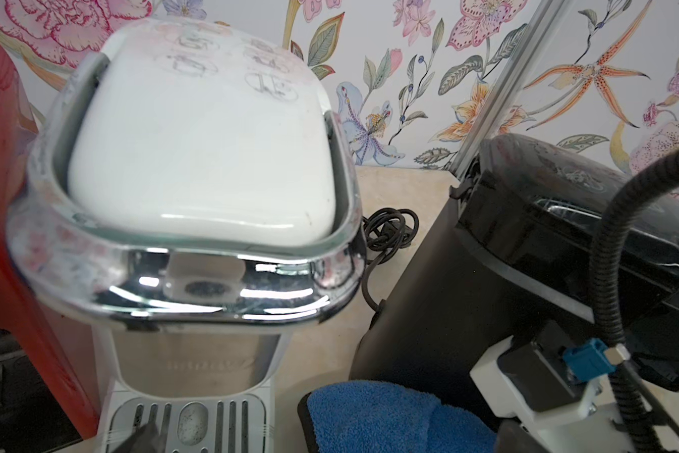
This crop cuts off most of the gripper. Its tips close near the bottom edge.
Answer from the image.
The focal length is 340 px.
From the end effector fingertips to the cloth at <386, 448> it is 14.0 cm.
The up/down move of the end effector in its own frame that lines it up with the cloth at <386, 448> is 11.2 cm down.
